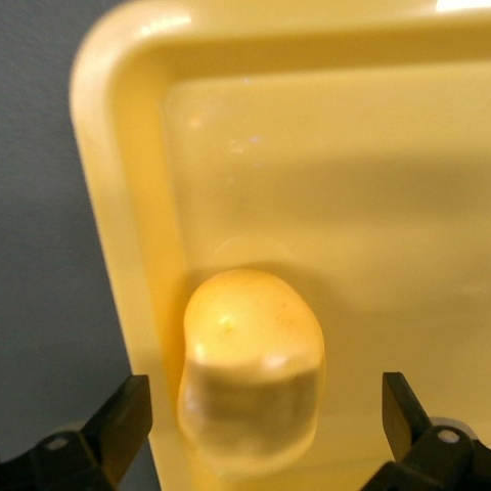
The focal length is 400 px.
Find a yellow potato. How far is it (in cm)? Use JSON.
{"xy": [254, 347], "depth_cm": 15.6}
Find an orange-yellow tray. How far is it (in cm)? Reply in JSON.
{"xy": [116, 205], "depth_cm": 15.6}
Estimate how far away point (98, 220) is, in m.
0.157
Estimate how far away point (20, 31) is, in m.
0.161
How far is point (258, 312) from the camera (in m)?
0.158
